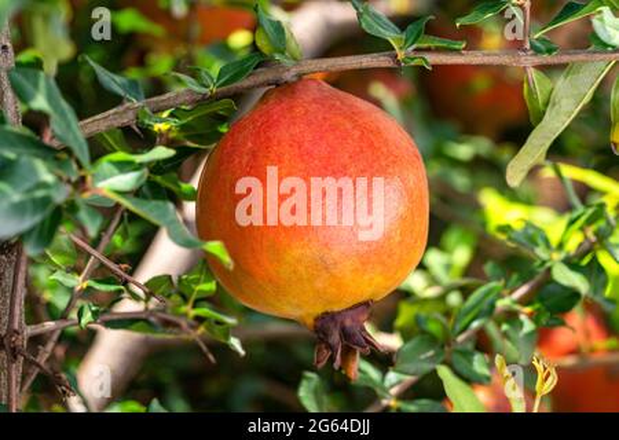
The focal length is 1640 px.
width across the dried calyx seen at 344,338 (centimeters) = 2.3
the green leaf seen at 169,223 measured length (centimeters) = 4.3
grip width for the pomegranate seen at 315,211 (centimeters) = 7.7
distance from camera to the green leaf seen at 169,223 (centimeters) = 48.2
the dried calyx seen at 344,338 camera distance (centimeters) = 57.7
